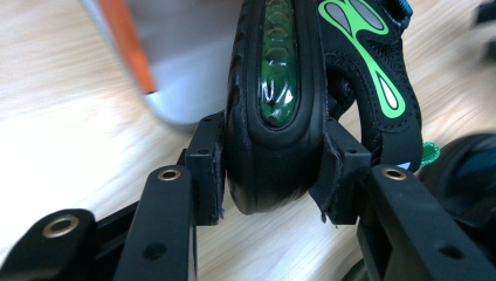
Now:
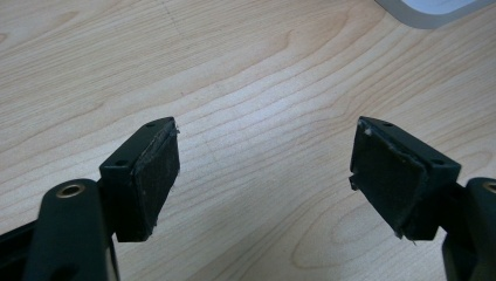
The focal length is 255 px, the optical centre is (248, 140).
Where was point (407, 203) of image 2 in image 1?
on the gripper
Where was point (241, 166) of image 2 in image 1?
out of view
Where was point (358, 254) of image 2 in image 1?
out of view
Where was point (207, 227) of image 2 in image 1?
out of view
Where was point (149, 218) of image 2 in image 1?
on the gripper
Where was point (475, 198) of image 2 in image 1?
on the gripper
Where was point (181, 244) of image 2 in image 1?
out of view
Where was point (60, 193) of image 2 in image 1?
on the gripper
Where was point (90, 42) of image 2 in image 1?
out of view
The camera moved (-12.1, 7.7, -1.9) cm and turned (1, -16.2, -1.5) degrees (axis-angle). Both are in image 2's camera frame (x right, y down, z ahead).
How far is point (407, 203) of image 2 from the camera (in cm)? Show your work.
In image 1: it moves with the camera, so can't triangulate
Estimated depth: about 7.3 cm
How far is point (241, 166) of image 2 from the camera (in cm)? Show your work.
In image 1: out of view, so can't triangulate
Estimated depth: about 13.8 cm
